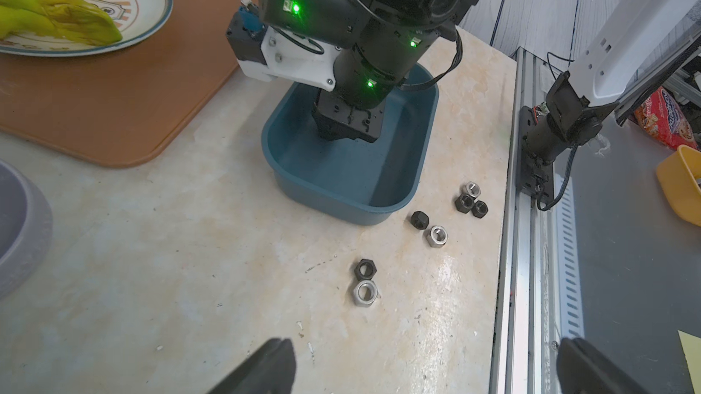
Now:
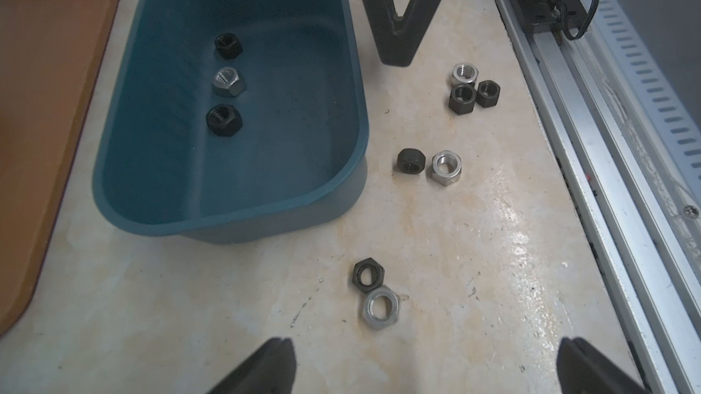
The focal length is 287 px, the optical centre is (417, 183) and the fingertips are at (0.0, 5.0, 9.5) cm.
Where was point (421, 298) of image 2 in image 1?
[387, 302]
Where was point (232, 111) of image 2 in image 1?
[336, 126]
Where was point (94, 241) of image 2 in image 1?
[210, 146]
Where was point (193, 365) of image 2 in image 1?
[237, 259]
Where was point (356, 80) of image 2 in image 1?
[421, 160]
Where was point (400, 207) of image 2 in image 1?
[400, 242]
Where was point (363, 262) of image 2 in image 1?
[366, 260]
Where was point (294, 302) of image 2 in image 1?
[314, 259]
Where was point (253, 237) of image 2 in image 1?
[308, 205]
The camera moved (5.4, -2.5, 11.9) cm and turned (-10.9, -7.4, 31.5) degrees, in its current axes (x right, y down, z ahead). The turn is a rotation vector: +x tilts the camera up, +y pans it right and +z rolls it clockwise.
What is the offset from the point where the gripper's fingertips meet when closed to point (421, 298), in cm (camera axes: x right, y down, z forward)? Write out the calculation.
In image 1: (387, 302)
Lens distortion: small
Without the rotation = (387, 302) rotated by (10.9, 7.4, -31.5) degrees = (472, 234)
Disparity in y = 234 - 298 = -64 px
Pixels from centre = 234 - 183 = 51 px
Depth = (focal length * move down - pixels from centre * move ahead) / disparity = (287 * (-2.5) - 51 * 11.9) / (-64) = (-717.5 - 606.9) / (-64) = -1324.4 / (-64) = 20.7 cm
Right of the camera: about 0.3 cm
Down from the camera: about 7.7 cm
From the fingertips = (right, down, depth) - fingertips = (0.3, 7.7, 20.7) - (0.0, 5.0, 9.5) = (0.3, 2.7, 11.2) cm
Would the fingertips close on that exact spot? no
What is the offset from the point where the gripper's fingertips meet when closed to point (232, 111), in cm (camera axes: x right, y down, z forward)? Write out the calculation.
In image 1: (336, 126)
Lens distortion: small
Without the rotation = (336, 126) rotated by (10.9, 7.4, -31.5) degrees = (338, 115)
Disparity in x = 338 - 232 = 106 px
Pixels from centre = 338 - 417 = -79 px
Depth = (focal length * move right - pixels from centre * move ahead) / disparity = (287 * 5.4 - (-79) * 11.9) / 106 = (1549.8 - (-940.1)) / 106 = 2489.9 / 106 = 23.5 cm
Right of the camera: about -15.2 cm
Down from the camera: about -5.6 cm
From the fingertips = (right, down, depth) - fingertips = (-15.2, -5.6, 23.5) - (0.0, 5.0, 9.5) = (-15.2, -10.6, 14.0) cm
Would the fingertips close on that exact spot? no
